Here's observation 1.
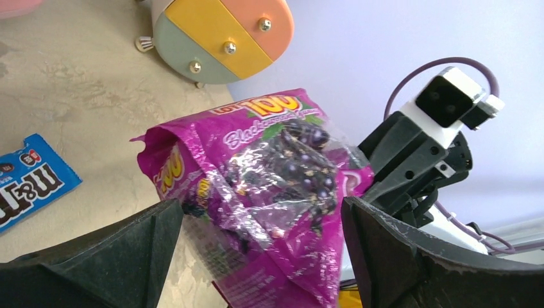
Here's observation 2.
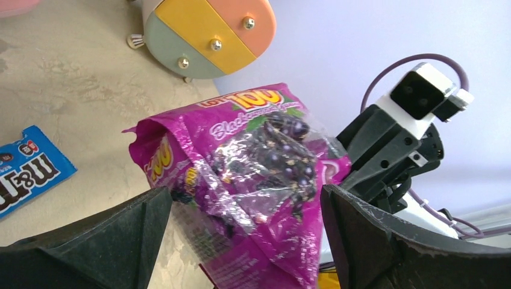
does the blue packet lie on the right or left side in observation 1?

Left.

